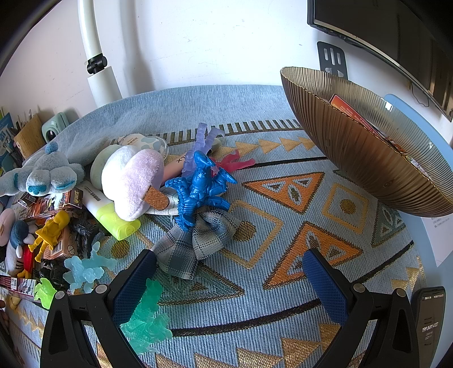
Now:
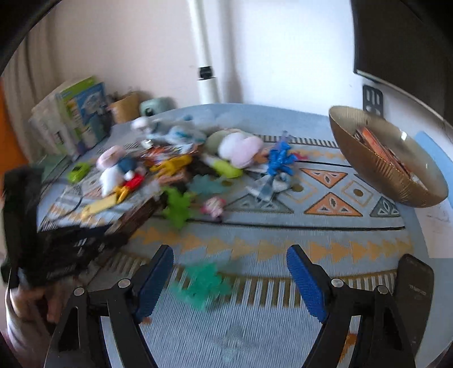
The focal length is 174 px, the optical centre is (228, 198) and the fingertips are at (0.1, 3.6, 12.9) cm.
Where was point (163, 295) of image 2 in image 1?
out of view
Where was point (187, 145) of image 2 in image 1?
[58, 194]
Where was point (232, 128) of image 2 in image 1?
[130, 135]
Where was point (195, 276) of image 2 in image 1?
out of view
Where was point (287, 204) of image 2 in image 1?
[229, 275]
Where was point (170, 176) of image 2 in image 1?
[52, 249]
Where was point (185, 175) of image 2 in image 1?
[66, 244]
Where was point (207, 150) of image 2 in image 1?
[93, 186]
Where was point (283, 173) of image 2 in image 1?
[211, 213]
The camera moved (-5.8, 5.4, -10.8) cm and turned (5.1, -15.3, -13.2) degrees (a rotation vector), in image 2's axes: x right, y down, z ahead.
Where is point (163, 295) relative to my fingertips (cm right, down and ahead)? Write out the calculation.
In image 1: out of view, so can't triangulate
Depth ≈ 14.3 cm
Right of the camera ≈ -6.3 cm
Down from the camera ≈ 9.4 cm
From the fingertips = (right, down, depth) − fingertips = (-6.3, 9.4, 14.3) − (0.1, 3.6, 12.9) = (-6.4, 5.8, 1.4) cm
Between the fingers? no
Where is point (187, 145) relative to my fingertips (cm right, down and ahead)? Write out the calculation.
In image 1: (58, 194)
Lens distortion: too large to triangulate
Depth ≈ 25.0 cm
Right of the camera ≈ -6.2 cm
Down from the camera ≈ -8.2 cm
From the fingertips = (right, down, depth) − fingertips = (-6.2, -8.2, 25.0) − (0.1, 3.6, 12.9) = (-6.3, -11.8, 12.1) cm
Between the fingers? no
